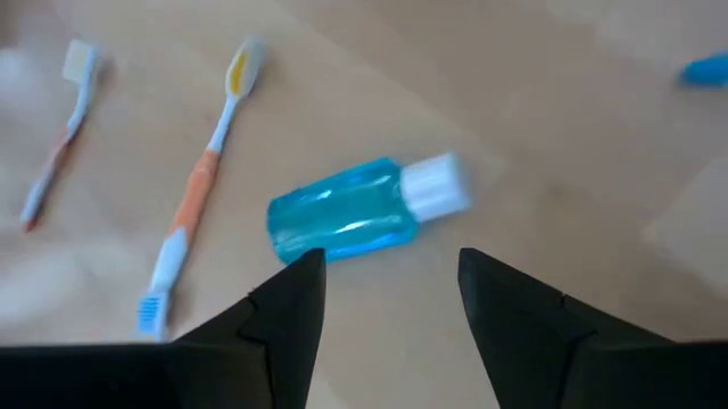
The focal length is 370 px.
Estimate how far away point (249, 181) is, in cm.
19.9
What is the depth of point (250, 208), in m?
0.199
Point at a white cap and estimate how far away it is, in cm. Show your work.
Location: (436, 197)
Edge pixels: (402, 196), (464, 179)
Apparent size = sqrt((464 - 402)**2 + (196 - 179)**2) = 64 px
True size ~ 2.3 cm
Distance from the camera = focal length * true size / apparent size = 370 * 2.3 / 64 = 13.3 cm
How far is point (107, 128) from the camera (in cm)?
25.7
